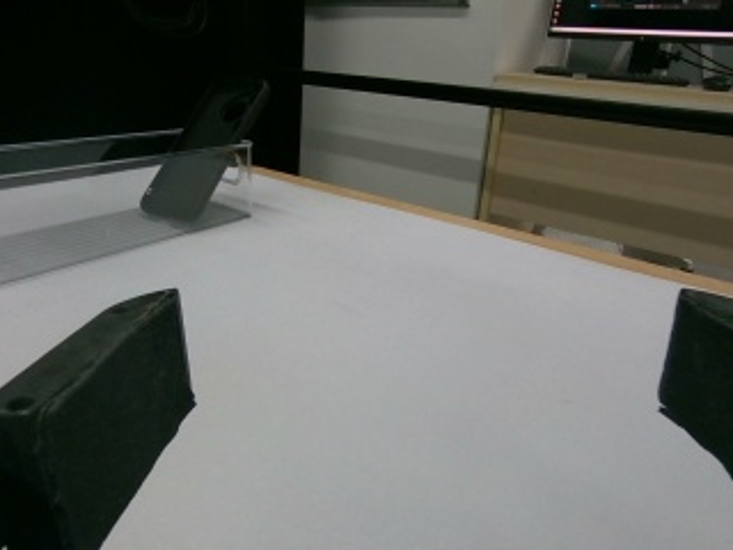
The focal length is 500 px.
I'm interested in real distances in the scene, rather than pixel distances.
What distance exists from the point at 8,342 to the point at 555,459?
0.296m

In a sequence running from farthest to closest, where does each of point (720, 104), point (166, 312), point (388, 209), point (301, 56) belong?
point (301, 56)
point (720, 104)
point (388, 209)
point (166, 312)

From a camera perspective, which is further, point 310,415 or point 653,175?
point 653,175

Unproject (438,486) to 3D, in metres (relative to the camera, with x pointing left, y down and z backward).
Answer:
(-0.030, 0.086, -0.202)

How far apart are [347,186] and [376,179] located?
0.139m

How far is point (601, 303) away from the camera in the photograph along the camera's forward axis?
366 millimetres

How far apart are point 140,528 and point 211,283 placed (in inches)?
8.07

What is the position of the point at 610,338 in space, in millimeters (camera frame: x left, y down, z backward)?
(-159, 41, -320)

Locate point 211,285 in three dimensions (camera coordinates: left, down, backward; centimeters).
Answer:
(11.1, 0.7, -36.2)

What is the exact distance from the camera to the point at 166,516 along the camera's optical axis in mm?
185

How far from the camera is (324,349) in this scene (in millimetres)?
291

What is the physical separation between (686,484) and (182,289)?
0.312m

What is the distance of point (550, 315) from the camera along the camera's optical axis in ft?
1.130

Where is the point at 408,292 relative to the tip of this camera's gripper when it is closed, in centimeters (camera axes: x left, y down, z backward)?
(-2.0, 0.6, -25.5)

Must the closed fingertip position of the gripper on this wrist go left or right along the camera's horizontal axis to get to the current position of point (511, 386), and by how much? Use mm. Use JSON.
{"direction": "right", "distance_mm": 67}

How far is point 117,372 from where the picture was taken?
70mm

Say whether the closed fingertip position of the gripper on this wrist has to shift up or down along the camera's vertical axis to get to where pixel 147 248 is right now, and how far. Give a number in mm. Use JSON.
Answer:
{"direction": "up", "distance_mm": 28}

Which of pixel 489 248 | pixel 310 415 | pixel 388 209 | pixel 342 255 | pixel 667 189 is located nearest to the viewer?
pixel 310 415

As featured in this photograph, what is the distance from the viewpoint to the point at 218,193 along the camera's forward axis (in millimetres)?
469

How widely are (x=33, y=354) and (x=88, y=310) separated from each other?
0.169 feet

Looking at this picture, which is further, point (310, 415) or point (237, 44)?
point (237, 44)

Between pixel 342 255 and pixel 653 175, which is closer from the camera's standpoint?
pixel 342 255

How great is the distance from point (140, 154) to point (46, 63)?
80.4cm

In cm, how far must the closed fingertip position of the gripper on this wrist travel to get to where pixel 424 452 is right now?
13.0

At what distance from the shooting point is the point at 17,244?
345 millimetres

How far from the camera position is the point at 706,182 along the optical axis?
1239mm

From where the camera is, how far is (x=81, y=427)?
0.061 m
